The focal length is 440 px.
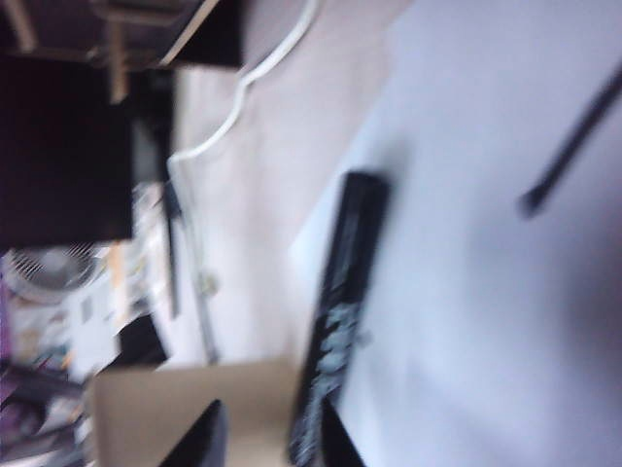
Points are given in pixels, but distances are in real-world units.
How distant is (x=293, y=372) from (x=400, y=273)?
4.45 inches

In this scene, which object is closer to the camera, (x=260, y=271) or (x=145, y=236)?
(x=260, y=271)

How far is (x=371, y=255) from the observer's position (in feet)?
0.481

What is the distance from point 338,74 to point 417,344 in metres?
0.101

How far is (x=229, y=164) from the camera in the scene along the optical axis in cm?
31.8

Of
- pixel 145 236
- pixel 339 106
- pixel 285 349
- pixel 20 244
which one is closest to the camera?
pixel 339 106

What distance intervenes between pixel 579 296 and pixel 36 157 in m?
0.490

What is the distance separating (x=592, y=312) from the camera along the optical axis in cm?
8.5

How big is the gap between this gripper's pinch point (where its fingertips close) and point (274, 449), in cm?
12.7

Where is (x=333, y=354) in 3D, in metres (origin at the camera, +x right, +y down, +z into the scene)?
(0.006, 0.045, 0.164)

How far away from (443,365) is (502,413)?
0.069 ft

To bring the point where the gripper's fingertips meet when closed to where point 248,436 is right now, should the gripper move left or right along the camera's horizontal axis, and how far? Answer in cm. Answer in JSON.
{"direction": "left", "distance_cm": 2.2}

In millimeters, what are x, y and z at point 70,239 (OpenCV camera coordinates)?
(-316, 10, 571)

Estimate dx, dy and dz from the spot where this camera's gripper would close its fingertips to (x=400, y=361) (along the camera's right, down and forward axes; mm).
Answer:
(36, 5, 48)

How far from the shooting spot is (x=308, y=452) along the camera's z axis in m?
0.186

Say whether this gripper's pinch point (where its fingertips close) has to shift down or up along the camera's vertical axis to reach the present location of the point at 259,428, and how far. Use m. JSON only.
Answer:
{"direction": "down", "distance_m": 0.053}

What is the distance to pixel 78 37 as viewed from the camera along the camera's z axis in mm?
197

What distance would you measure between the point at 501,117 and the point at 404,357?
79 millimetres

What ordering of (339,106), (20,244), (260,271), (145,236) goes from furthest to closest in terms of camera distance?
(145,236) → (20,244) → (260,271) → (339,106)

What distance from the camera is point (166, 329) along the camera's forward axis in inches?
30.66

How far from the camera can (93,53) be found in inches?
8.71

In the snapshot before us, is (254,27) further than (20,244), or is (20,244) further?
(20,244)

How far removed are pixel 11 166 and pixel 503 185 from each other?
487 millimetres

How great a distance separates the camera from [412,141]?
5.11 inches

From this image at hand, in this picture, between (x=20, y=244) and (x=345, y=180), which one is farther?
(x=20, y=244)

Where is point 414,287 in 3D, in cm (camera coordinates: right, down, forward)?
(3.0, 1.7, 13.4)

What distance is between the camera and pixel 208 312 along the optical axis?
0.426 metres
